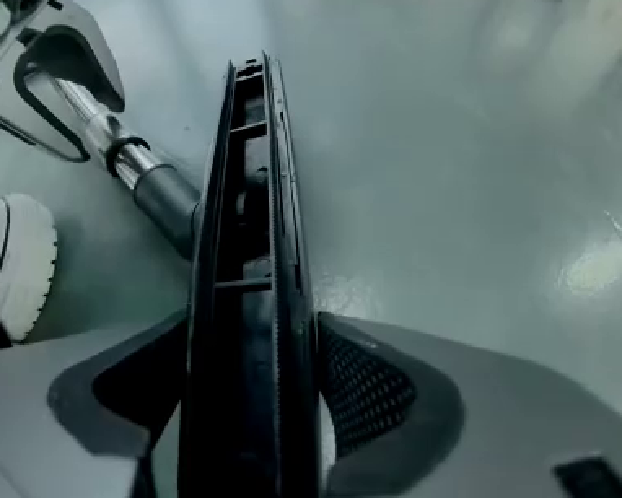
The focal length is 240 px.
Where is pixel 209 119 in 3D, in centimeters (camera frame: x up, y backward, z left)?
(11.4, -18.4, 8.8)

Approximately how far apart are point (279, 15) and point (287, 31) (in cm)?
5.0

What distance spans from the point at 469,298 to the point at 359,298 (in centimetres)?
7.3

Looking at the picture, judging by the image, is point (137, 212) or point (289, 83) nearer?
point (137, 212)

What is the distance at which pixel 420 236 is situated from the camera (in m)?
0.163

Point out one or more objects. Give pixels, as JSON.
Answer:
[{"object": "nozzle", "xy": [246, 261]}]

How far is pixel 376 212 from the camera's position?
16.7 cm

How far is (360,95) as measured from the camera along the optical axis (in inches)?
7.54

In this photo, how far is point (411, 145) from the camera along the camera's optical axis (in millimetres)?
180

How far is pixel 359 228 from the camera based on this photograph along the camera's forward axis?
0.164 meters

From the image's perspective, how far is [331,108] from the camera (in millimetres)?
187

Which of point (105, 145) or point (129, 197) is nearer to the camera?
point (105, 145)

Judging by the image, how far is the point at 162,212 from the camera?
5.47 inches

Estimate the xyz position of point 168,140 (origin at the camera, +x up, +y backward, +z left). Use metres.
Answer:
(0.094, -0.180, 0.126)

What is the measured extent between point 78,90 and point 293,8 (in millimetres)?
302

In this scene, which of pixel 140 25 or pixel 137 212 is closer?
pixel 137 212

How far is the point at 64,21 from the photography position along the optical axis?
0.247 feet

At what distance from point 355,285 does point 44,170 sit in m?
0.355
